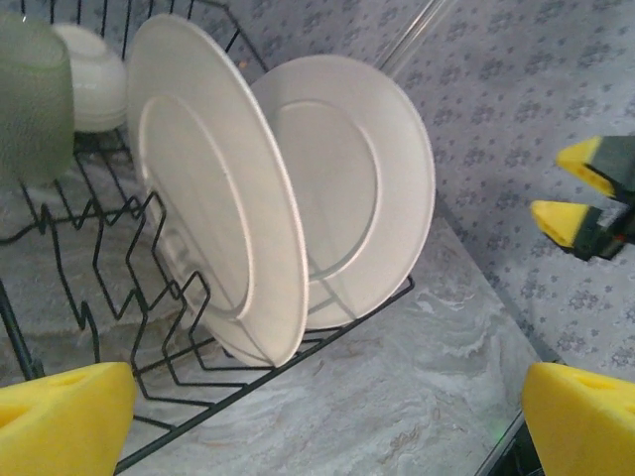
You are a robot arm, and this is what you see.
Say the move that gets the fingers lined up with the cream bowl at column 97, row 68. Give it in cm. Answer: Left: 22 centimeters, up: 6 centimeters.
The white plate at column 349, row 131: how do the jaws need to move on all three axes to get there, in cm? Answer: Right: 2 centimeters, up: 1 centimeter, forward: 26 centimeters.
In the tool frame, what is the left/right and up/down move toward the greenish cup, in cm? Answer: Left: 20 centimeters, up: 5 centimeters.
Report the depth value at the cream bowl at column 97, row 68. Give it in cm. Answer: 37 centimeters.
